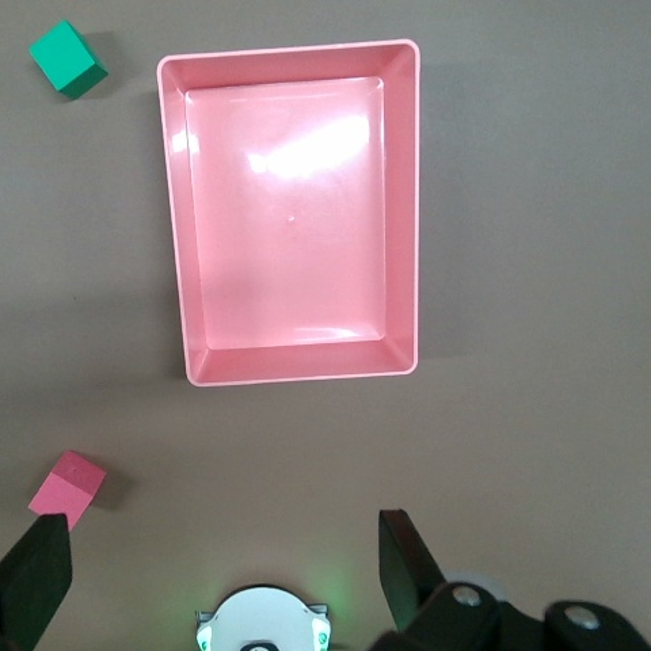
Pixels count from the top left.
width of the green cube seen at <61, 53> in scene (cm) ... 5
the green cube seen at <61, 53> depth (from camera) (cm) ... 52
